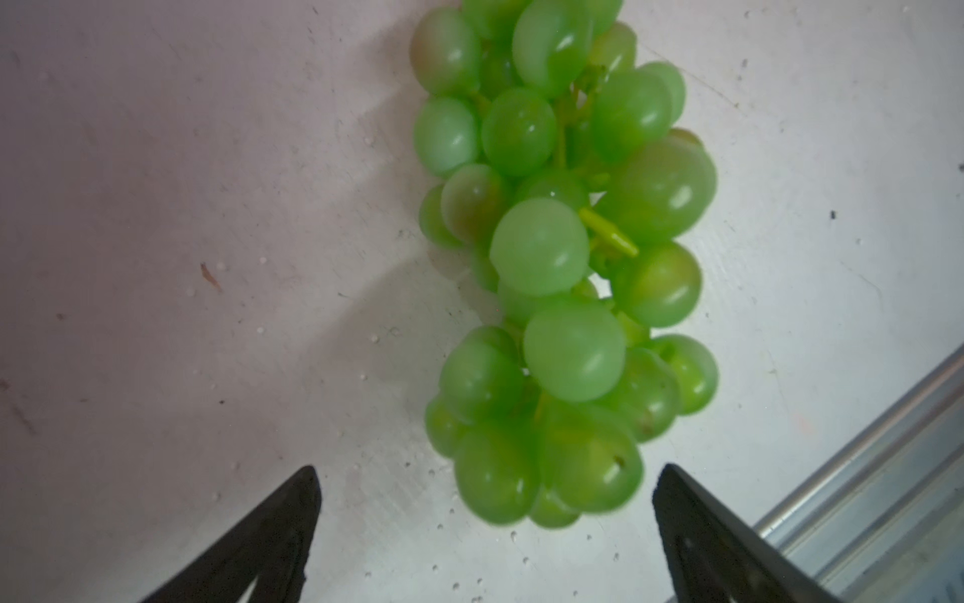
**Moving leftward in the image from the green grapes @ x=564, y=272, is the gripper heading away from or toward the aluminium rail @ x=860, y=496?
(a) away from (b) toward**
a

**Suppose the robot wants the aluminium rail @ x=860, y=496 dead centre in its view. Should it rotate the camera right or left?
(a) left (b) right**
b

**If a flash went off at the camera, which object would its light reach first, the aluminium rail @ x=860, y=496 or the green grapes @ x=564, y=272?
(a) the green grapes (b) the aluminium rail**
a

